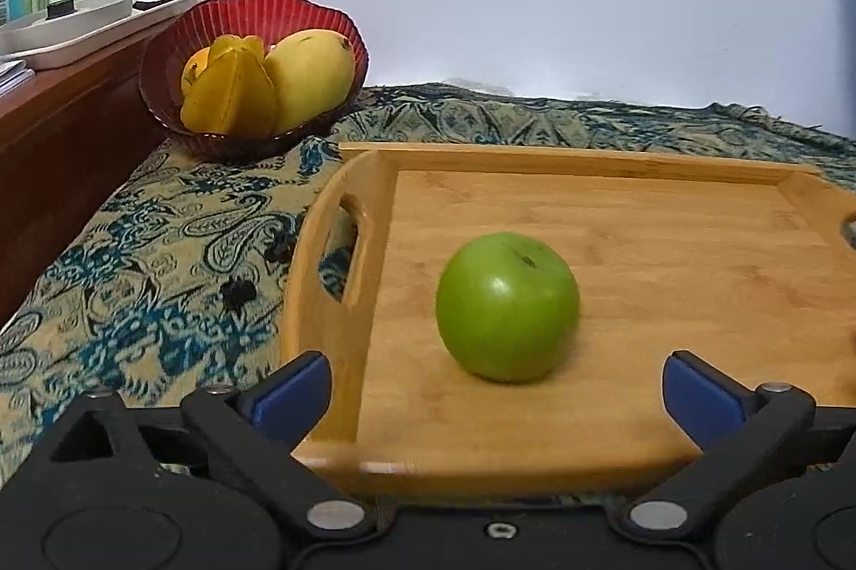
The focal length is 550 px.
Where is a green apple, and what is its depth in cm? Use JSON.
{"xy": [507, 317], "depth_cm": 20.7}
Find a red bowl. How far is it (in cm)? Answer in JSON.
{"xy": [252, 9], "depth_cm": 53.1}
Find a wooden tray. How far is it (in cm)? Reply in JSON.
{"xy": [651, 215], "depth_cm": 36.2}
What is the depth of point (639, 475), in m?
0.18
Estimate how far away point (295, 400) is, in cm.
11.4
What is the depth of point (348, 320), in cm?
24.3
